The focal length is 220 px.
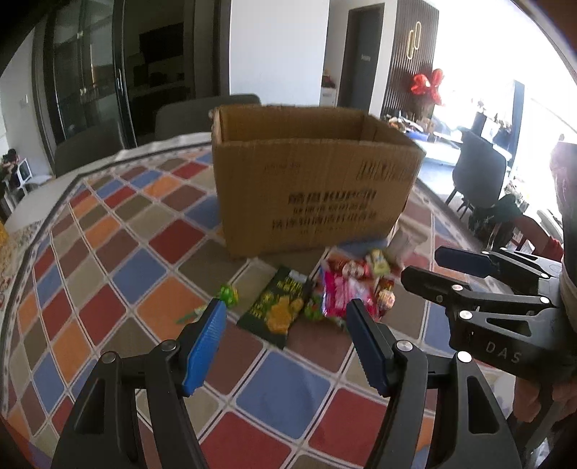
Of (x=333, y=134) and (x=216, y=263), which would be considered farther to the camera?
(x=333, y=134)

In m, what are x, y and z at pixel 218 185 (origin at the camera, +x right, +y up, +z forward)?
(-0.061, 0.054, 0.188)

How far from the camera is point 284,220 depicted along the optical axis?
0.772 ft

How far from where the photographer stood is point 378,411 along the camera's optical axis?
153mm

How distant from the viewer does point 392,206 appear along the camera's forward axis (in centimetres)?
25.5

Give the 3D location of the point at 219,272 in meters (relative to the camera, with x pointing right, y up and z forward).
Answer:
(-0.080, -0.032, 0.257)

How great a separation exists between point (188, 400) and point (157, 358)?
143 mm

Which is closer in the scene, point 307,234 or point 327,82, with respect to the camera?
point 307,234

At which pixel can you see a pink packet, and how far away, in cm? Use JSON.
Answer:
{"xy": [343, 292], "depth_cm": 20.9}

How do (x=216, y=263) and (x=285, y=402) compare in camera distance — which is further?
(x=216, y=263)

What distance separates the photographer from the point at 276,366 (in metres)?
0.186

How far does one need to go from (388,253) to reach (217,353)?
0.778ft

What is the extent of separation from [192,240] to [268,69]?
1299mm

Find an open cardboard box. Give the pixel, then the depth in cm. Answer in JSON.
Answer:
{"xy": [310, 191], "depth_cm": 21.2}

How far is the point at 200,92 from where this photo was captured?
118.4 centimetres

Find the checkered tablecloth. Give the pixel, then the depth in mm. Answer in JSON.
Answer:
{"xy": [119, 253], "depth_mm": 263}

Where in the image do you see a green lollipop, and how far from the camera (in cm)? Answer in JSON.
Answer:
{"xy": [227, 294], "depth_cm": 21.1}

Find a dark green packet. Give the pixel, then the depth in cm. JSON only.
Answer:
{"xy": [278, 307], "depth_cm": 21.8}

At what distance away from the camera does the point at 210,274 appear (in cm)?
25.3

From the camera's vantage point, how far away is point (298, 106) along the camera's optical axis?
269mm

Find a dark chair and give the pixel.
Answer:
[480, 170]

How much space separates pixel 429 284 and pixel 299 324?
137 mm

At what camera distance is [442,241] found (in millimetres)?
320
